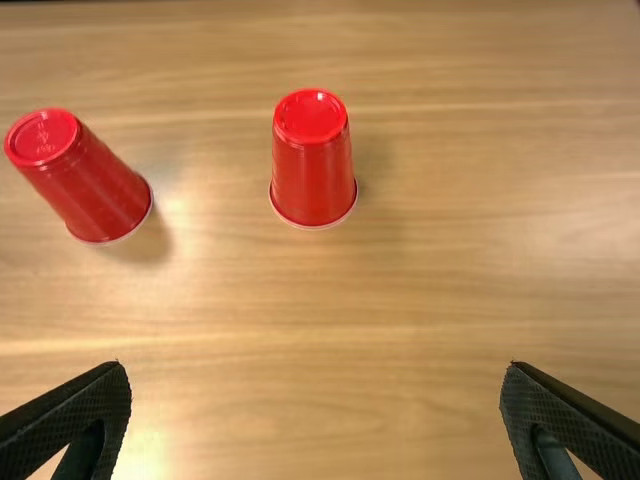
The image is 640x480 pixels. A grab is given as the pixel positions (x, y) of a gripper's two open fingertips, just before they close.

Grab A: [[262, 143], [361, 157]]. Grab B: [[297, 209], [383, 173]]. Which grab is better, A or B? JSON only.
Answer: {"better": "A", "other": "misses"}

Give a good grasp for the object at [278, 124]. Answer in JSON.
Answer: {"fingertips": [[261, 151], [361, 146]]}

